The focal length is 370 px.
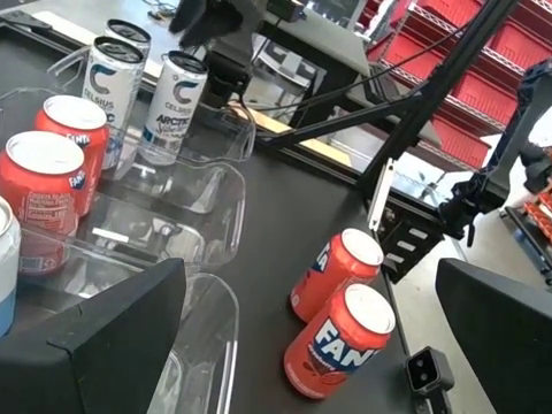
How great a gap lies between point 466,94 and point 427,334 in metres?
2.099

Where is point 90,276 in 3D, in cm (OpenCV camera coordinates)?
(-17.1, 6.4, 34.1)

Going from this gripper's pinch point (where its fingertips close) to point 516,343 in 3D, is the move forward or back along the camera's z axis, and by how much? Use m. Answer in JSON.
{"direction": "back", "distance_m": 0.035}

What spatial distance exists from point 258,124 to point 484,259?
3.218 m

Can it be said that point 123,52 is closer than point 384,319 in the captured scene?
No

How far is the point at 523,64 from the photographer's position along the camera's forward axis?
2.992 m

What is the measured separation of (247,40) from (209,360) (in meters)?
0.548

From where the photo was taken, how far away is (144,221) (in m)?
0.465

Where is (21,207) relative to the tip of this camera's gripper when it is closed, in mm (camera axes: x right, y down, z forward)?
(-211, -20, 182)

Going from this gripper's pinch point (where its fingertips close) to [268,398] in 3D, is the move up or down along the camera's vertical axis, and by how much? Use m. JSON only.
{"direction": "down", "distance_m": 0.170}

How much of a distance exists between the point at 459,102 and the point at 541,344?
11.288 ft

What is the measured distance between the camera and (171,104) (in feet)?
1.625

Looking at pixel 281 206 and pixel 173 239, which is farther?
pixel 281 206

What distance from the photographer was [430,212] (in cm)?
91.5

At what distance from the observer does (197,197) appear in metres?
0.533

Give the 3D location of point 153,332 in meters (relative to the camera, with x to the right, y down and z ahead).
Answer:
(-0.030, 0.030, 0.090)

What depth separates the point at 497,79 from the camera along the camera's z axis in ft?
10.259

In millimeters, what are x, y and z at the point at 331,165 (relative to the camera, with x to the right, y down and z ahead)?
(124, -93, 832)

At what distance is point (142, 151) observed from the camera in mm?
473

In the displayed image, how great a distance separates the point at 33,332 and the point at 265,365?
0.360 m

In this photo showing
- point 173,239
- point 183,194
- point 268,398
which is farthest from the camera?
point 183,194

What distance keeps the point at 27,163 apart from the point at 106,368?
0.269 m

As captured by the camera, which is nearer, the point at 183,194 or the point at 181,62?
the point at 181,62

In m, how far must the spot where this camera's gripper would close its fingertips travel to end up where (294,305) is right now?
0.367

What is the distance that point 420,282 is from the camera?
2348 mm

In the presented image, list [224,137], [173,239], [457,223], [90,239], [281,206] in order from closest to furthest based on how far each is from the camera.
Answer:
[90,239]
[173,239]
[281,206]
[224,137]
[457,223]

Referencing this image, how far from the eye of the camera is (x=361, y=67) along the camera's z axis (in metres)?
1.174
